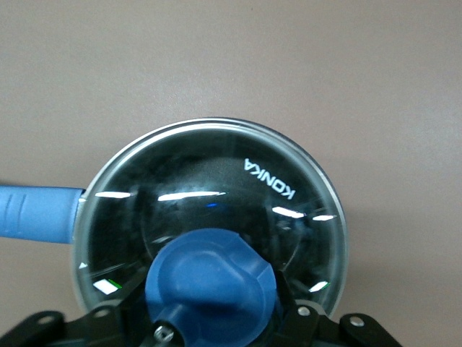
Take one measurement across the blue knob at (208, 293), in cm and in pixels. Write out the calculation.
Actual size ≈ 4.6 cm
Endpoints: (176, 329), (252, 248)
Size in the image = √((252 - 176)² + (329 - 248)²) = 111 px
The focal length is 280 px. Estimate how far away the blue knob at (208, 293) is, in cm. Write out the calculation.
Distance = focal length × actual size / size in the image = 280 × 4.6 / 111 = 11.6 cm
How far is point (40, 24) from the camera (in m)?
0.251
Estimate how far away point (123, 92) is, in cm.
25.7
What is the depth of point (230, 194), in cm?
17.5
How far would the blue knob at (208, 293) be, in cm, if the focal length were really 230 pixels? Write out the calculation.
Distance = focal length × actual size / size in the image = 230 × 4.6 / 111 = 9.5 cm
